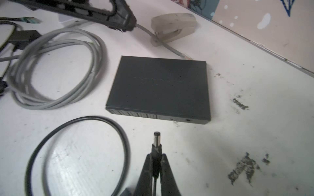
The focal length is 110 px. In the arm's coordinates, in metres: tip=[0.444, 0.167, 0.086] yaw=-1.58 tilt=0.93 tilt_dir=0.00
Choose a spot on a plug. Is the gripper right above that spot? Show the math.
Plug: at (157, 141)
Where the gripper would land: (155, 157)
Gap right in the image ≈ 0.002 m
Gap up in the image ≈ 0.012 m
Image right, in the arm's axes = (cos(yaw), sin(yaw)) = (cos(-1.58), sin(-1.58)) = (-0.009, -1.000)
Image up, in the arm's axes = (-sin(yaw), cos(yaw)) = (1.000, -0.009)
Move = gap right × image right + gap up × image up = 0.002 × (-0.009, -1.000) + 0.012 × (1.000, -0.009) = (0.012, -0.002) m
Goal = tip + move = (0.444, 0.167) + (0.012, -0.002) = (0.456, 0.165) m
Length of the move = √(0.012² + (-0.002)²) = 0.012 m
Lined up (within 0.02 m)? 0.012 < 0.02, so yes
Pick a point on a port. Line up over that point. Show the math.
Port: at (188, 120)
Where the gripper would land: (155, 157)
Gap right in the image ≈ 0.051 m
Gap up in the image ≈ 0.046 m
Image right, in the arm's axes = (cos(yaw), sin(yaw)) = (cos(-1.58), sin(-1.58)) = (-0.009, -1.000)
Image up, in the arm's axes = (-sin(yaw), cos(yaw)) = (1.000, -0.009)
Move = gap right × image right + gap up × image up = 0.051 × (-0.009, -1.000) + 0.046 × (1.000, -0.009) = (0.046, -0.051) m
Goal = tip + move = (0.444, 0.167) + (0.046, -0.051) = (0.490, 0.116) m
Length of the move = √(0.046² + (-0.051)²) = 0.069 m
Already lined up (within 0.02 m)? 0.069 ≥ 0.02, so no
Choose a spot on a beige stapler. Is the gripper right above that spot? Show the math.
Beige stapler: at (173, 25)
Where the gripper would land: (155, 157)
Gap right in the image ≈ 0.038 m
Gap up in the image ≈ 0.227 m
Image right, in the arm's axes = (cos(yaw), sin(yaw)) = (cos(-1.58), sin(-1.58)) = (-0.009, -1.000)
Image up, in the arm's axes = (-sin(yaw), cos(yaw)) = (1.000, -0.009)
Move = gap right × image right + gap up × image up = 0.038 × (-0.009, -1.000) + 0.227 × (1.000, -0.009) = (0.227, -0.040) m
Goal = tip + move = (0.444, 0.167) + (0.227, -0.040) = (0.671, 0.127) m
Length of the move = √(0.227² + (-0.040)²) = 0.230 m
Lined up (within 0.02 m)? 0.230 ≥ 0.02, so no
